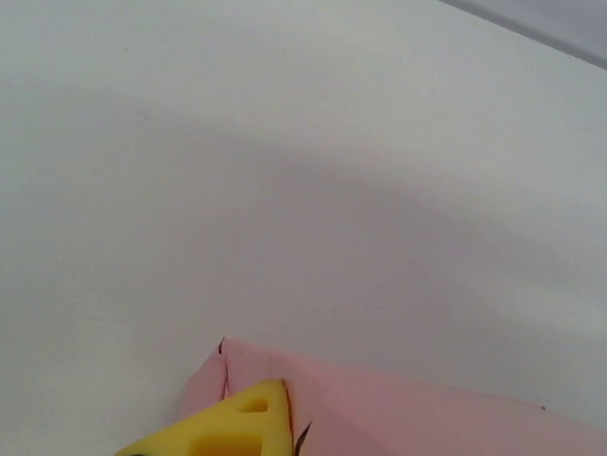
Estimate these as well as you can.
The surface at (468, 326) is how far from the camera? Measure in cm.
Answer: 24.9
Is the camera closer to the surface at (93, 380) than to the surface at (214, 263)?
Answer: yes
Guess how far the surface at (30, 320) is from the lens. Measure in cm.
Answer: 17.1
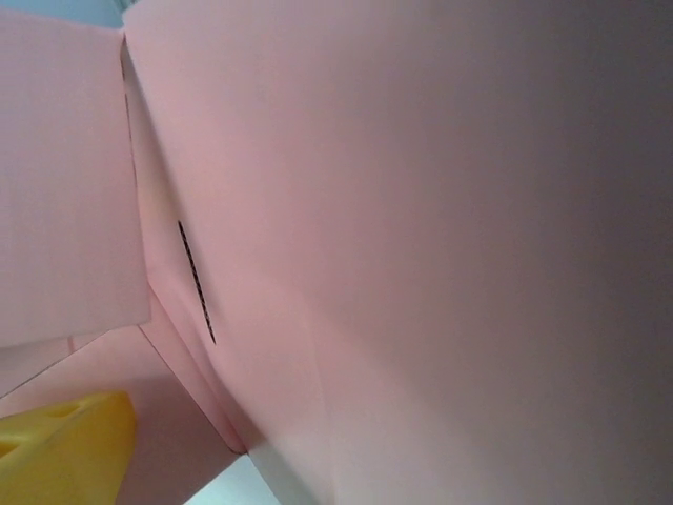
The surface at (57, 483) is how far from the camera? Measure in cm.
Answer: 6.9
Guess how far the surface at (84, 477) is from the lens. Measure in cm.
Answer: 7.6
